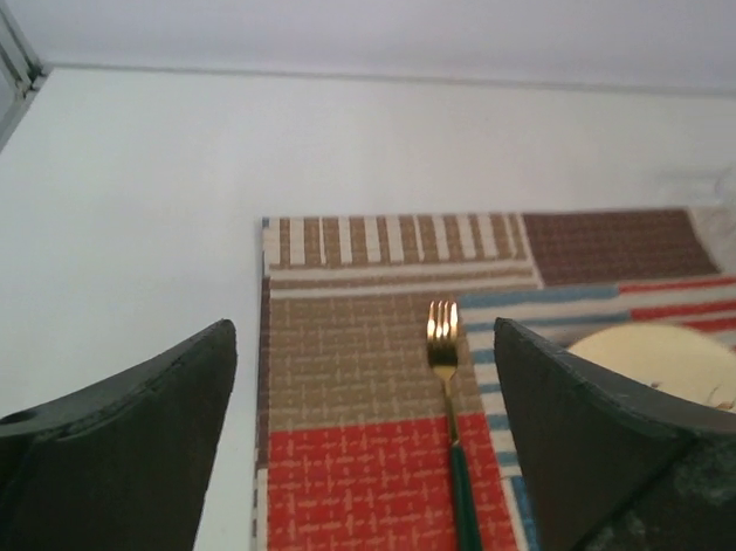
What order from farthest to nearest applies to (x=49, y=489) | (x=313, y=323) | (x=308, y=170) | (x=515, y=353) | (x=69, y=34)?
(x=69, y=34), (x=308, y=170), (x=313, y=323), (x=515, y=353), (x=49, y=489)

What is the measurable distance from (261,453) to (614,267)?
1.140 ft

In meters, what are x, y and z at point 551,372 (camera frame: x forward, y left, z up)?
(0.102, -0.041, -0.022)

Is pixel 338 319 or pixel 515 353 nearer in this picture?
pixel 515 353

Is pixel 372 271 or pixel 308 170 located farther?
pixel 308 170

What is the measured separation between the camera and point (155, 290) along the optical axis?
14.65 inches

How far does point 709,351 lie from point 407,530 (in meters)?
0.277

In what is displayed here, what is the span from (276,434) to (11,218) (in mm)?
318

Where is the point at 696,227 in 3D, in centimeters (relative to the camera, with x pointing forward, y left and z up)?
(45.7, -33.5, 4.9)

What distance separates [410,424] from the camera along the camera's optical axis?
32.5 centimetres

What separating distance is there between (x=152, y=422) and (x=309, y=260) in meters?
0.309

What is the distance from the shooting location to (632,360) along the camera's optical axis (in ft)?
1.158

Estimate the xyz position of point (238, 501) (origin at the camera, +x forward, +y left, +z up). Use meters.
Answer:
(0.289, 0.083, -0.144)

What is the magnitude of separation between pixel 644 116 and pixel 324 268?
466 mm

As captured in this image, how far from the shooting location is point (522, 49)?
0.574 meters

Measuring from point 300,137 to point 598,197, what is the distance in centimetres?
32.4

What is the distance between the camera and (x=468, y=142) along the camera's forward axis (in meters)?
0.512

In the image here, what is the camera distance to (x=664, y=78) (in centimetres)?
61.5

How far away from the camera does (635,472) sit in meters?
0.070

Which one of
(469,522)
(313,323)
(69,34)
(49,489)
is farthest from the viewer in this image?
(69,34)

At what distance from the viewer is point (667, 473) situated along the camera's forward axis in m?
0.063

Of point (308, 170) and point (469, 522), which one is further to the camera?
point (308, 170)

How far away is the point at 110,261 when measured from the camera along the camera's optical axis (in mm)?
386
